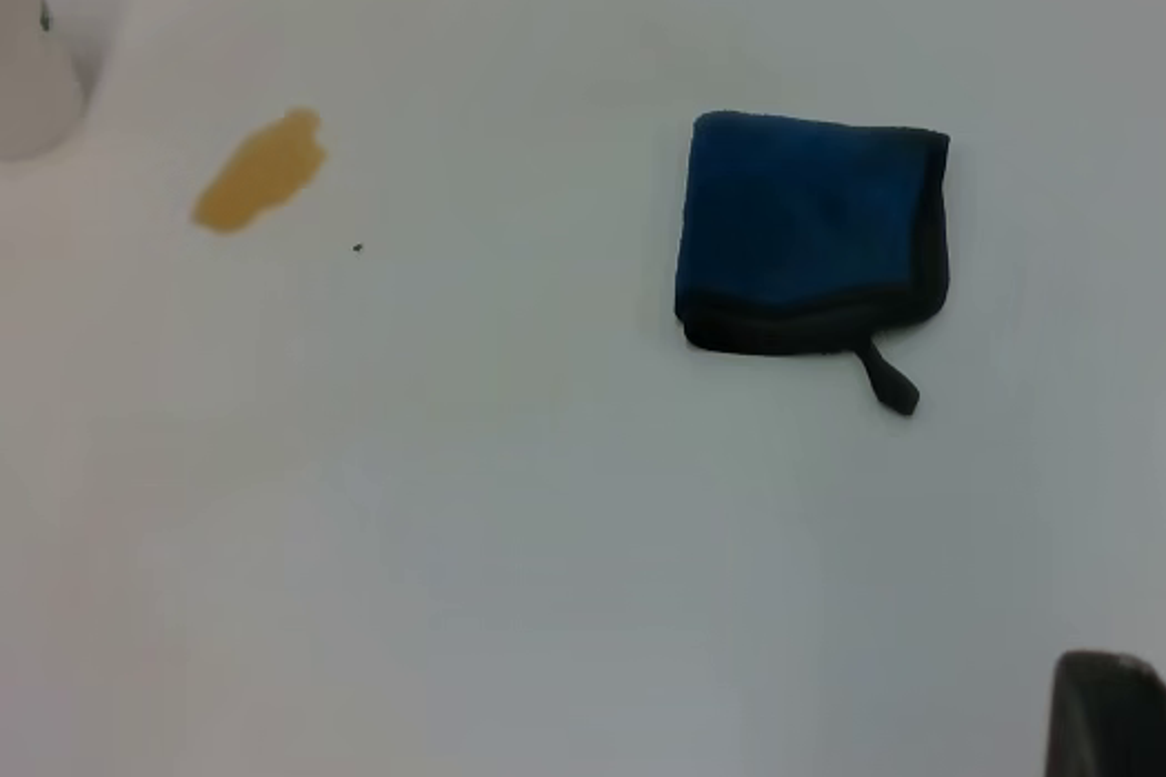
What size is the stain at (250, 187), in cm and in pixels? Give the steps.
Physical span ≈ 7.4 cm
Edges: (210, 227), (319, 119)
Span in the image = sqrt((319 - 210)^2 + (227 - 119)^2) = 153 px
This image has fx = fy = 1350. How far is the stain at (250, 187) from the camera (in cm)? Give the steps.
Depth = focal length * physical span / span in the image = 1350 * 7.4 / 153 = 65.3 cm
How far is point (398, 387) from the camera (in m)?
0.565
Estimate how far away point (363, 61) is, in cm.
66.4
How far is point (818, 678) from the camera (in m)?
0.494
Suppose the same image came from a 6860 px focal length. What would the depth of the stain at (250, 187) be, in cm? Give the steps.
Depth = focal length * physical span / span in the image = 6860 * 7.4 / 153 = 331.8 cm
